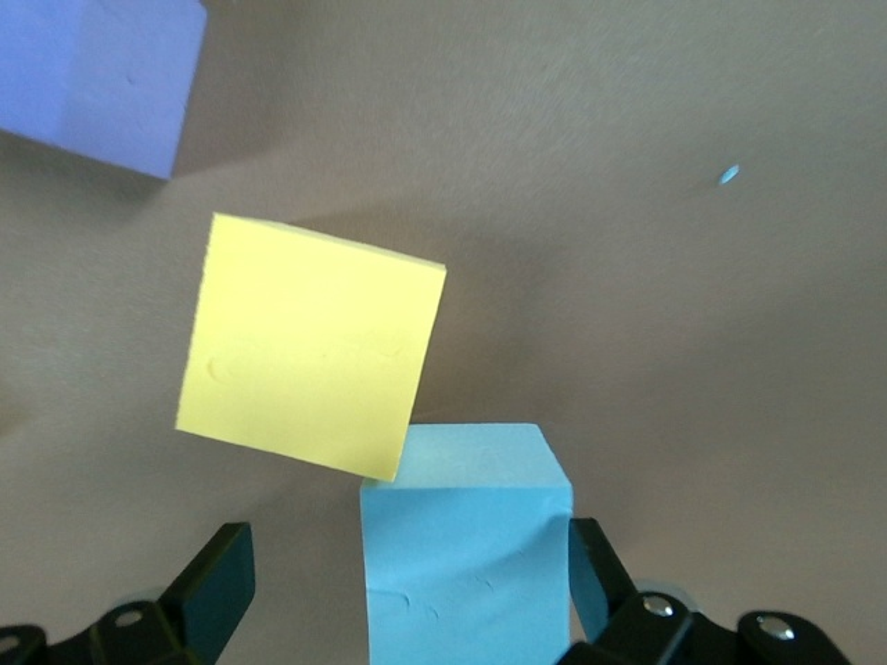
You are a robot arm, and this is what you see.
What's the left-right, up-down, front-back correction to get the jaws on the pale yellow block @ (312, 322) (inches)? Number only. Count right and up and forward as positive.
[-1.0, +2.6, -0.6]
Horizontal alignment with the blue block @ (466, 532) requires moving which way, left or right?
right
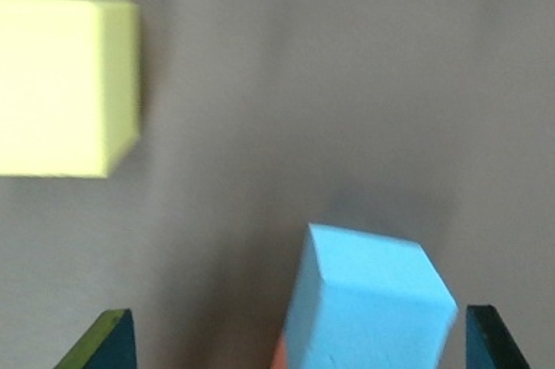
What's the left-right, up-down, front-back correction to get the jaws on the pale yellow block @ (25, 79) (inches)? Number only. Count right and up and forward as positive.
[-3.9, +2.6, +1.6]
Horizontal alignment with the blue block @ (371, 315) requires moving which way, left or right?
right
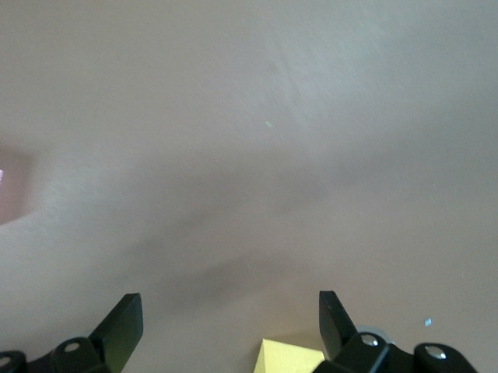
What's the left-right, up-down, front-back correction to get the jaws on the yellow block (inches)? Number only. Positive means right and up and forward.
[+1.4, -4.3, +3.9]
